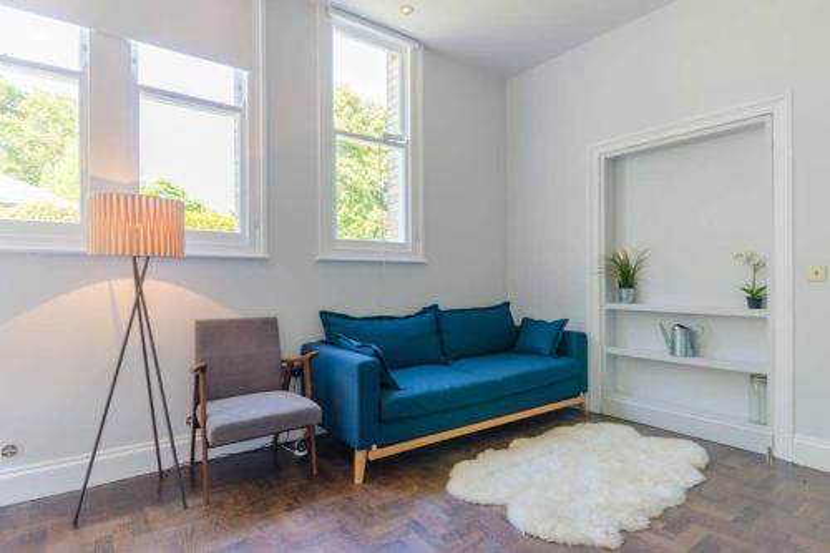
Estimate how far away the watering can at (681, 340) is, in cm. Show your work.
Edges: (663, 337), (696, 337)
Real size: about 25.8 cm
Apparent size = 696 - 663 = 33 px
Focal length: about 460 px
Distance = focal length * real size / apparent size = 460 * 25.8 / 33 = 359.6 cm
